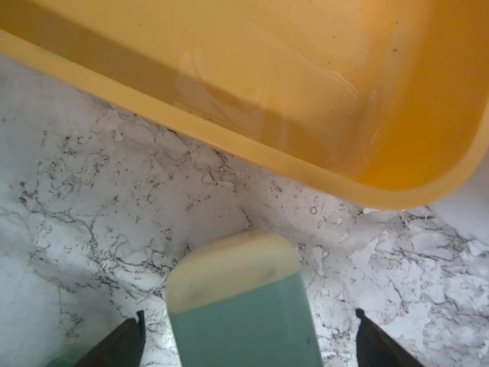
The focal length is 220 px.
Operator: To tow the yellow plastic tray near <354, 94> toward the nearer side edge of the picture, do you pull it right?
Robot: yes
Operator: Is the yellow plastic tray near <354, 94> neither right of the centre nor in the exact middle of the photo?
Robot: no
